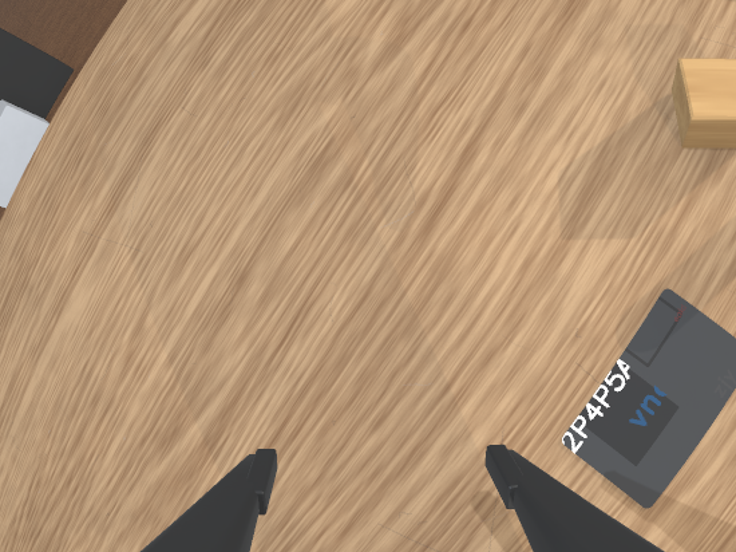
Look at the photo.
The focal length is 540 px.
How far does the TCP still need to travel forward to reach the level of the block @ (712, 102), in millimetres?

In the gripper's forward direction, the gap from the tips to the block @ (712, 102) measures 55 mm.

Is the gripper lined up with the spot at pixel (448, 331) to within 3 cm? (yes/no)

No.

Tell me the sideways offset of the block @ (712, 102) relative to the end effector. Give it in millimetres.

The arm's lateral step to align the jaws with the block @ (712, 102) is 148 mm to the right.

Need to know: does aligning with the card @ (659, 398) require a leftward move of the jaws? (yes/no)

No.

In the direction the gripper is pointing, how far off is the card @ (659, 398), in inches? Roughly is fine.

Looking down the gripper's axis, the fingertips are behind the card @ (659, 398) by 2 in.

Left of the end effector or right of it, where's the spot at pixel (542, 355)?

Relative to the gripper, the spot at pixel (542, 355) is on the right.

